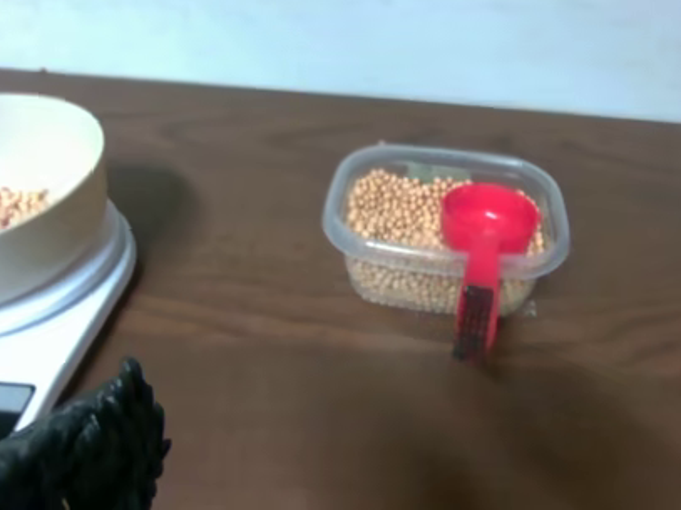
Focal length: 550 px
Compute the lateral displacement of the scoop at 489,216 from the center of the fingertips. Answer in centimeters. Something like 5.4 cm right.
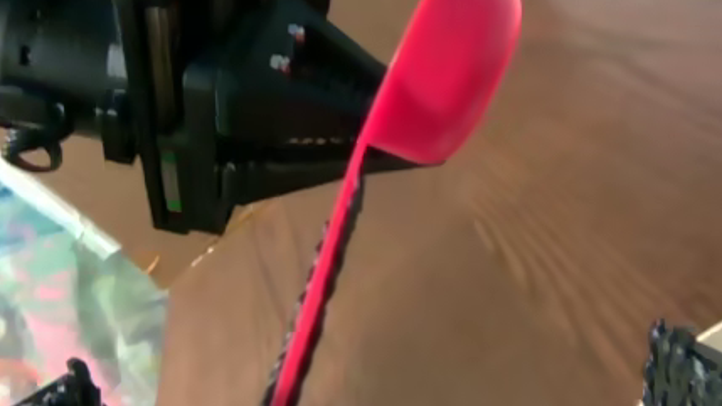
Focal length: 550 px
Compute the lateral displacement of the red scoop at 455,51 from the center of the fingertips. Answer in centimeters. Something like 2.6 cm right.
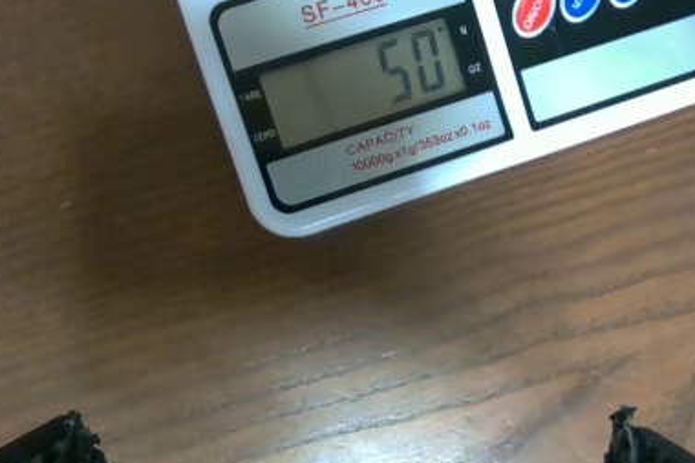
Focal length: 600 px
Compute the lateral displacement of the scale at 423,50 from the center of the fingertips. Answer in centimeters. Something like 1.8 cm right.
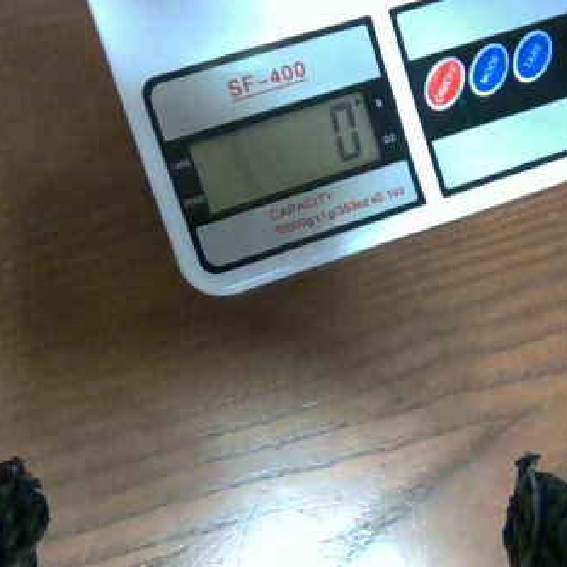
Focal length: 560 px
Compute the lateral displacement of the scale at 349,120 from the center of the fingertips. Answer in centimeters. Something like 2.1 cm right.
